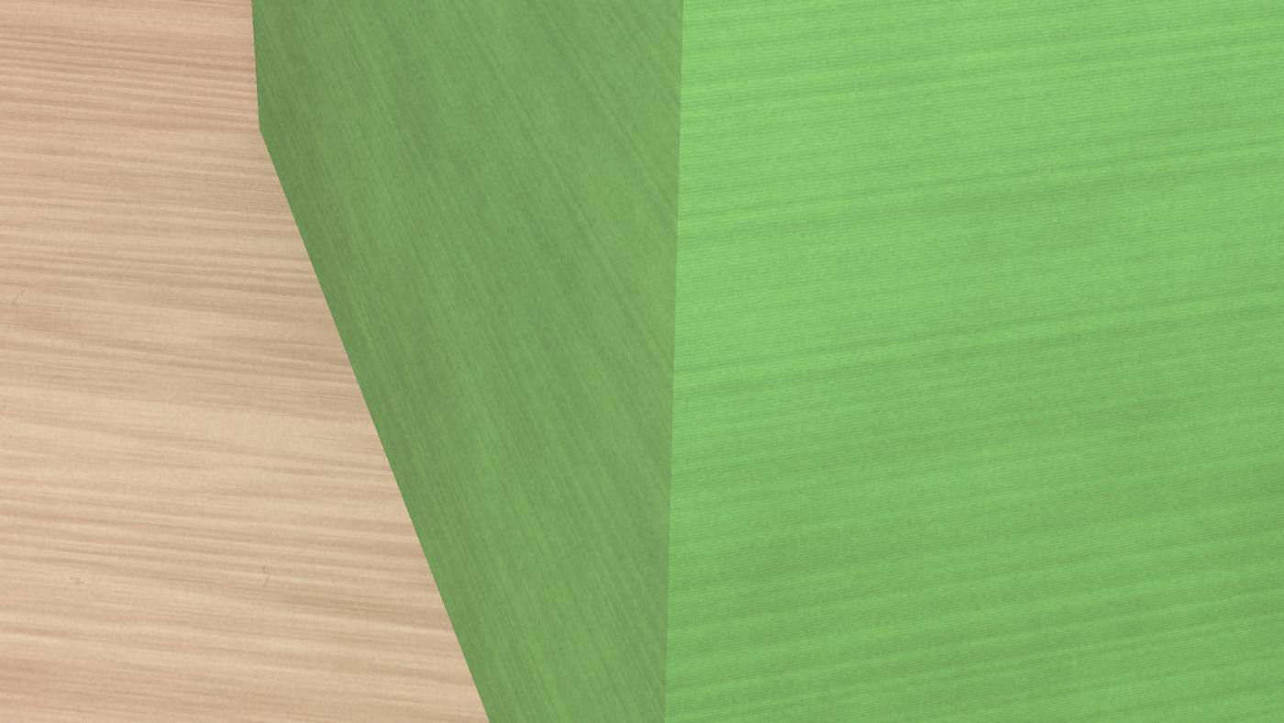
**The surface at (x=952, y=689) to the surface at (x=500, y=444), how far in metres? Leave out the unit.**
0.119

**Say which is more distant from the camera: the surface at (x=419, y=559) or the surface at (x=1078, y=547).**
surface at (x=419, y=559)

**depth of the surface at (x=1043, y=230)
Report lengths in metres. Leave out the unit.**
0.414

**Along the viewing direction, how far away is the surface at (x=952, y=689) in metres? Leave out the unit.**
0.456

